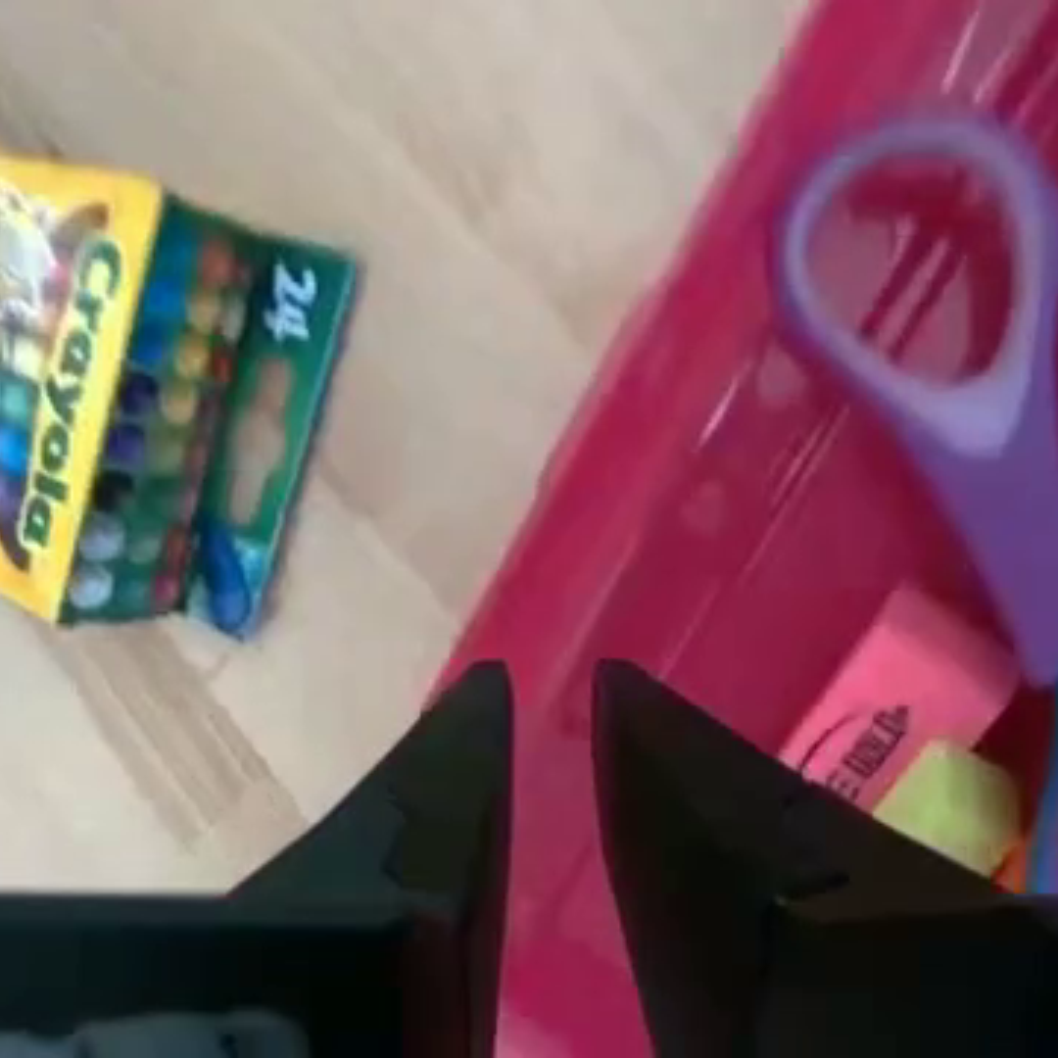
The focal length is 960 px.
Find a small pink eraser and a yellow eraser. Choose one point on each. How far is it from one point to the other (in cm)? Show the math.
Small pink eraser: pixel (924, 686), depth ~ 12.8 cm
Yellow eraser: pixel (950, 806), depth ~ 12.2 cm
Offset in the image plane ~ 1.5 cm
Depth offset = 12.8 - 12.2 = 0.6 cm
Straight-line distance = sqrt(offset in the image plane**2 + depth offset**2) = sqrt(1.5**2 + 0.6**2) = 1.6 cm
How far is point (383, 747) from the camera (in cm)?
16.8
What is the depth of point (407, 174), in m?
0.16
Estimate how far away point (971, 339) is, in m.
0.13
